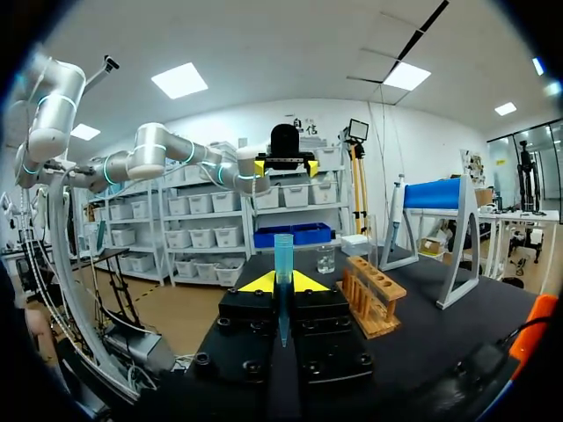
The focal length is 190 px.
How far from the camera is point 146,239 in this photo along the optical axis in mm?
2471

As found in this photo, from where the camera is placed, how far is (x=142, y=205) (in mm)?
2021

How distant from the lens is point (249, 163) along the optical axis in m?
0.567

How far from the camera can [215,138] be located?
257.9cm

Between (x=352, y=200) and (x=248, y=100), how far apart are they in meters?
2.125

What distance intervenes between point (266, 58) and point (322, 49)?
2.122 ft

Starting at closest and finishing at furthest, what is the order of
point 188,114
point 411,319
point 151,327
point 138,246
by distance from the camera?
1. point 411,319
2. point 151,327
3. point 138,246
4. point 188,114

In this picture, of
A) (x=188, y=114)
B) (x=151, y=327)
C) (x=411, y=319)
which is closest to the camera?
(x=411, y=319)

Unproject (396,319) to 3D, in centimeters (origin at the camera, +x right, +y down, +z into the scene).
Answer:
(20.6, 21.2, 25.1)

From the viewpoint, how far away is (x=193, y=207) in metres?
2.103

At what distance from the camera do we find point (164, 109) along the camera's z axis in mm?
2211

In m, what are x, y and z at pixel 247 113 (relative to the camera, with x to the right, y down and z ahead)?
(-0.583, -1.422, 2.590)

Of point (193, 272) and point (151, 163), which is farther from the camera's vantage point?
point (193, 272)

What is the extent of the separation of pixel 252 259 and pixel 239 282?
0.258 metres

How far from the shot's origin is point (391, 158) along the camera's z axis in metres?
2.600

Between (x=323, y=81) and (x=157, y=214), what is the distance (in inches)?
118.58

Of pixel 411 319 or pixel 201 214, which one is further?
pixel 201 214

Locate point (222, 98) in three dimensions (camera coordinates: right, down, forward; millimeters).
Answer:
(-945, -1612, 2332)

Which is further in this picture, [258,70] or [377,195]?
[377,195]

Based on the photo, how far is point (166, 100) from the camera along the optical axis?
2006mm

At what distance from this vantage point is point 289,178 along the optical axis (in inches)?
93.68

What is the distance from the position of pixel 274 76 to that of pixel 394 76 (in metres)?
1.673

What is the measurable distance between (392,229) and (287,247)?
1.652 ft
